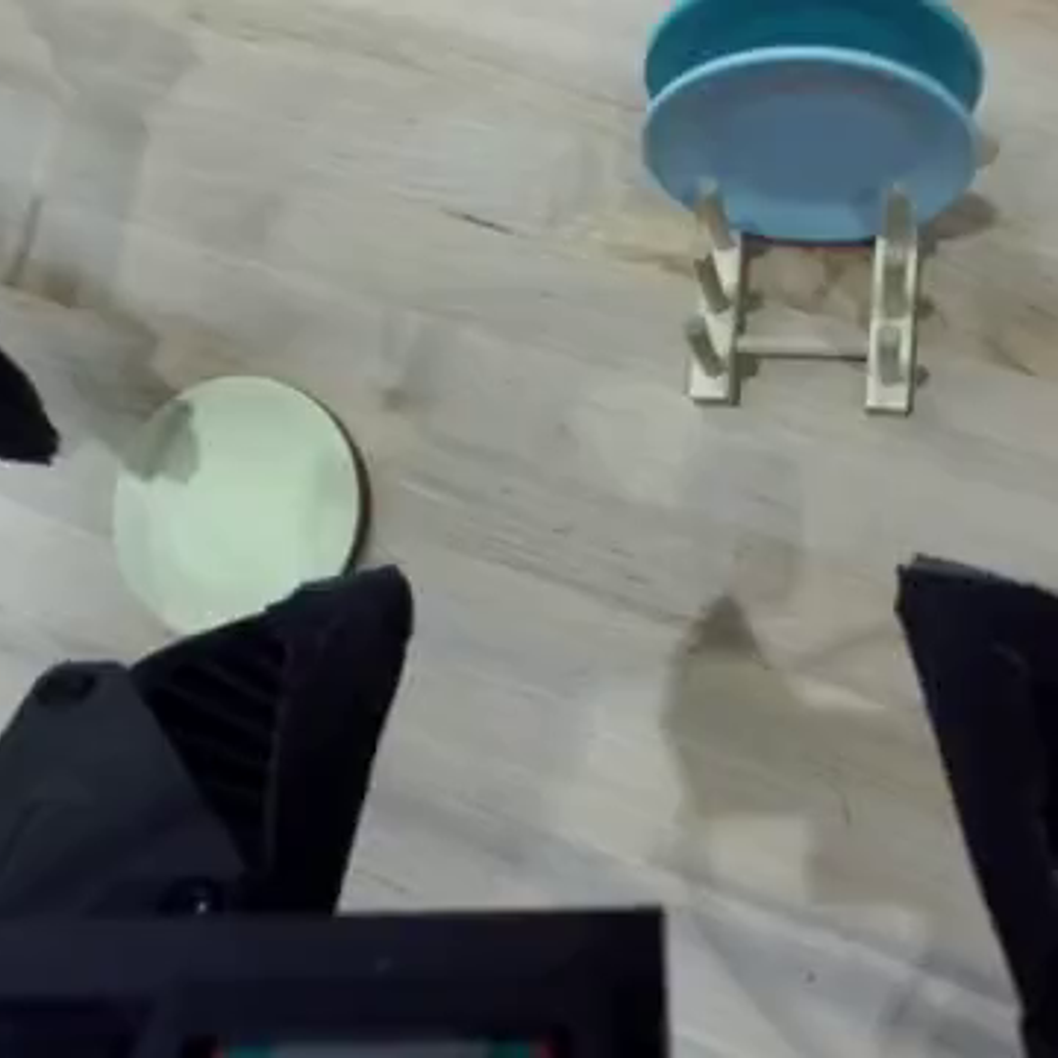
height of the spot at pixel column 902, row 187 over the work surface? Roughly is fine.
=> 52 mm.
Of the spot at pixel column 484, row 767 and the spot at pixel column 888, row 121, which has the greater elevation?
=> The spot at pixel column 888, row 121.
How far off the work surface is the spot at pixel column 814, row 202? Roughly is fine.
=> 36 mm.
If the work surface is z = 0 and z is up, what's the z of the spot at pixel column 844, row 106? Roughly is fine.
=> 94 mm.
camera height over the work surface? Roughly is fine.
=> 423 mm.
